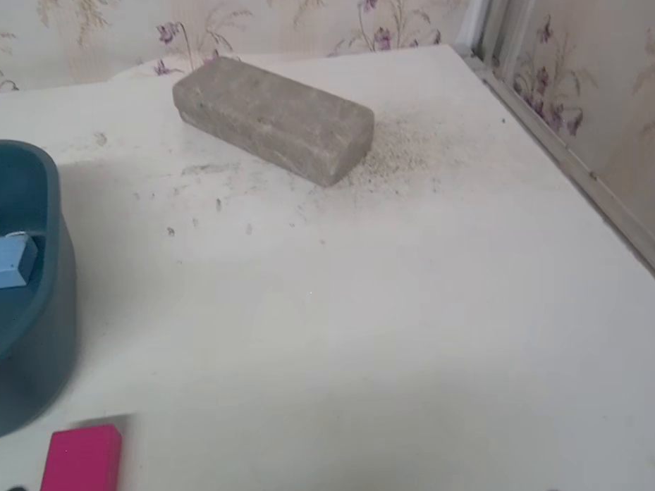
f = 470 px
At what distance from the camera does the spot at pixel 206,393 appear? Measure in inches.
~9.6 in.

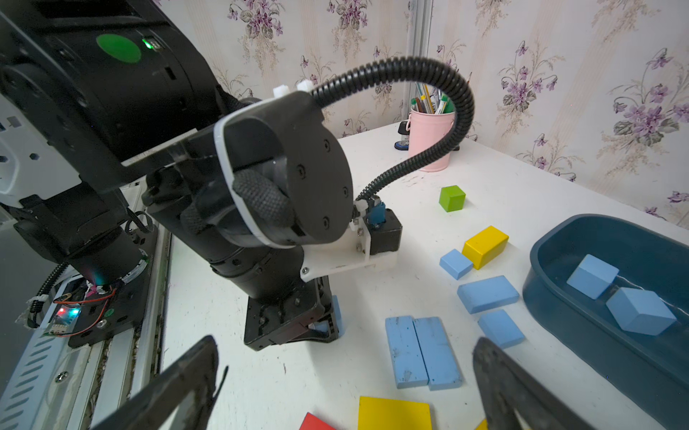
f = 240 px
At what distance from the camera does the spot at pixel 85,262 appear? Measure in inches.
~11.6 in.

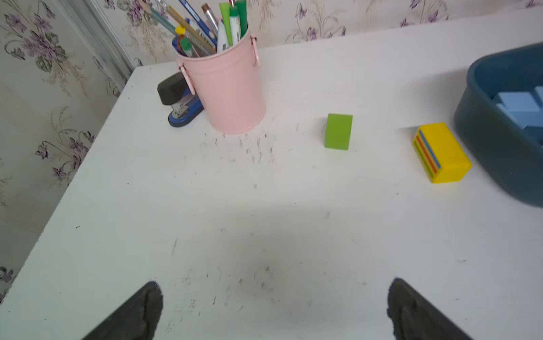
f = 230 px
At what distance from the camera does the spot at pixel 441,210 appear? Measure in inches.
~9.0 in.

